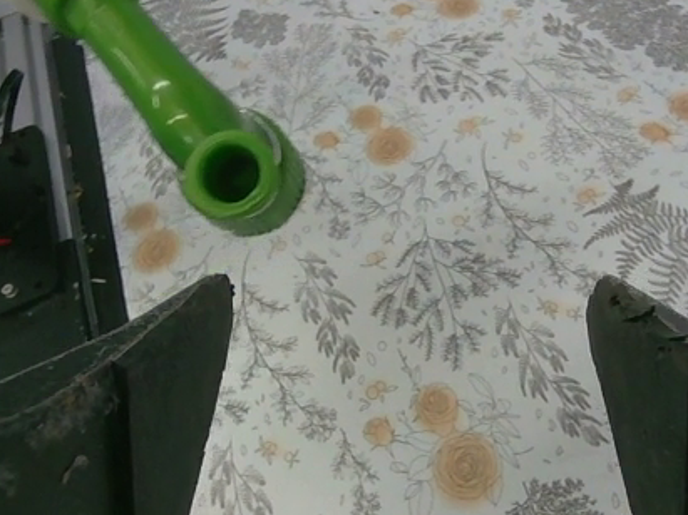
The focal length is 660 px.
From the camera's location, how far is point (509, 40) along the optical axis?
566 mm

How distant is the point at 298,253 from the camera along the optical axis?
0.499 m

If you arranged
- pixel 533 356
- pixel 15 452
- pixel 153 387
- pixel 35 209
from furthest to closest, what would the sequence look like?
pixel 35 209
pixel 533 356
pixel 153 387
pixel 15 452

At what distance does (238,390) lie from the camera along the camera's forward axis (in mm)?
452

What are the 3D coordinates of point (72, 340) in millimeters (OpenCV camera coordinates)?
(-194, 59, 502)

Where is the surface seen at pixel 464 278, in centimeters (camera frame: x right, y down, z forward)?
(8.5, 1.4, 45.4)

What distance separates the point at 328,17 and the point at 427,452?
1.419ft

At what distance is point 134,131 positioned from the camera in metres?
0.613

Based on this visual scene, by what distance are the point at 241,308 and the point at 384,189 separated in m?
0.139

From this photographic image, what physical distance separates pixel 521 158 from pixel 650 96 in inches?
4.75

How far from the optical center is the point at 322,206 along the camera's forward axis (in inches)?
20.35

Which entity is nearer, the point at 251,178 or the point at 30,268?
the point at 251,178

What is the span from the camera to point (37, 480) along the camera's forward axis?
79 mm

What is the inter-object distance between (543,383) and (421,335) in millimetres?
85

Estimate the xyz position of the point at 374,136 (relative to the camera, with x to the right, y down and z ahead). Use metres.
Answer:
(0.026, -0.101, 0.543)

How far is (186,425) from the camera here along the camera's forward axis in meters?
0.126

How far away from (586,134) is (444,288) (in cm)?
17.3

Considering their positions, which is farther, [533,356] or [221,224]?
[533,356]

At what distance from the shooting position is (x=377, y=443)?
41.0 cm

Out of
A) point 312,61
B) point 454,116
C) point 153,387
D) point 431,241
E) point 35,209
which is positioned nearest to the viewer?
point 153,387

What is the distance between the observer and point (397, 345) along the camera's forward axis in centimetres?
44.0

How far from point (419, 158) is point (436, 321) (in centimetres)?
14.6
